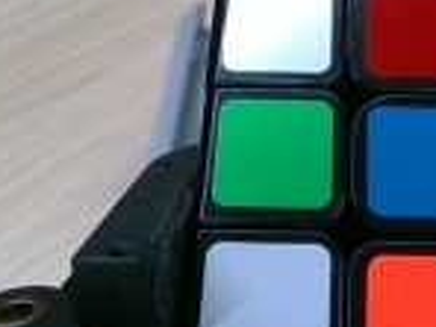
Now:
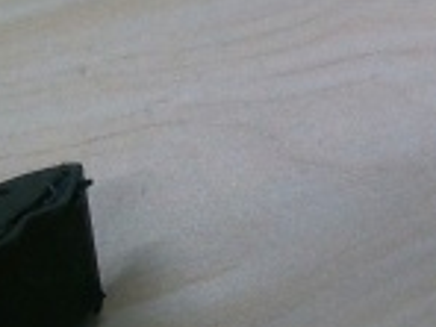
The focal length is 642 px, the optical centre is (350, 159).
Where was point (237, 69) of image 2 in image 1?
out of view
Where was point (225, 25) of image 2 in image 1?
out of view
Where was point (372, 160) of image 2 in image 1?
out of view
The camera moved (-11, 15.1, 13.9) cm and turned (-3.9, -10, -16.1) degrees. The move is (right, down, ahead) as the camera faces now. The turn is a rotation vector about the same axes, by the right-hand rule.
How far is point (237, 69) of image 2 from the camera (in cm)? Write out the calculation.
In image 1: out of view, so can't triangulate
Estimated depth ≈ 11.6 cm
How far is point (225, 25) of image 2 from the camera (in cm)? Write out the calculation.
In image 1: out of view, so can't triangulate
Estimated depth ≈ 12.0 cm
